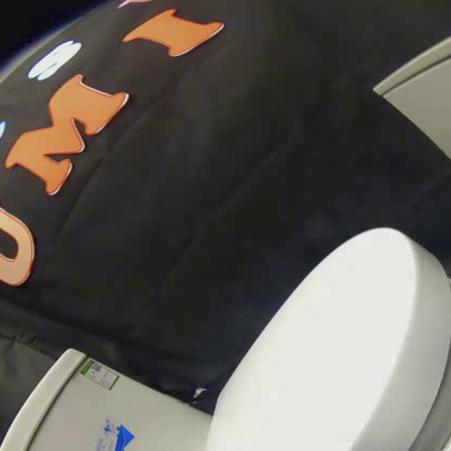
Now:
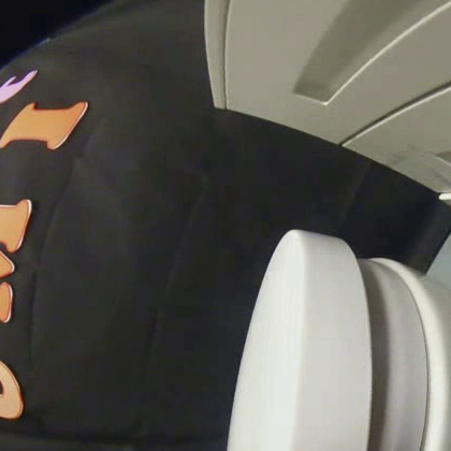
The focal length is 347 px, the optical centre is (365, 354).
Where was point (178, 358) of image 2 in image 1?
[197, 280]
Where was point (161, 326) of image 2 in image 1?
[195, 247]
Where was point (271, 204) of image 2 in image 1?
[347, 171]
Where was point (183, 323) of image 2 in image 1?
[216, 251]
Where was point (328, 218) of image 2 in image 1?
[396, 203]
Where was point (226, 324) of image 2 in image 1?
[255, 265]
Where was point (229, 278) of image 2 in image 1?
[278, 225]
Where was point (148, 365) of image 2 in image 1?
[166, 278]
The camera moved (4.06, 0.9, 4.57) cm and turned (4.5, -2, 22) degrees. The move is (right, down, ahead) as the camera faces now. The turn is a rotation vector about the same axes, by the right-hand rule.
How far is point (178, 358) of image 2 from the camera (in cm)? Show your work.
Match in image 1: (197, 280)
Lens distortion: too large to triangulate
Estimated depth ≈ 104.9 cm
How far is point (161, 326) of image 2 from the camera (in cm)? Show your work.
Match in image 1: (195, 247)
Lens distortion: too large to triangulate
Estimated depth ≈ 95.3 cm
